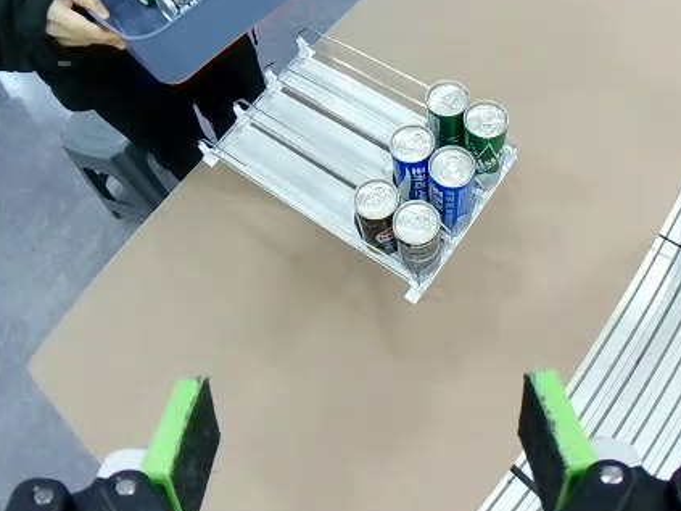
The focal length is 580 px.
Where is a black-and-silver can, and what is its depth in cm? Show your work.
Position in the image: (416, 223)
Edges: (396, 237), (440, 237)
Span in pixels = 440 − 396 = 44 px
True span ≈ 4.7 cm
Distance = focal length × true span / span in pixels = 580 × 4.7 / 44 = 62.0 cm
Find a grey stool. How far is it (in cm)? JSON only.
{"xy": [103, 155], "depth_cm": 144.9}
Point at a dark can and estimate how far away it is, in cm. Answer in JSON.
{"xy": [375, 199], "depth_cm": 64.1}
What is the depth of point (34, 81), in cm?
218.9
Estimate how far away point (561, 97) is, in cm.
81.4
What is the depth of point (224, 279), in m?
0.754
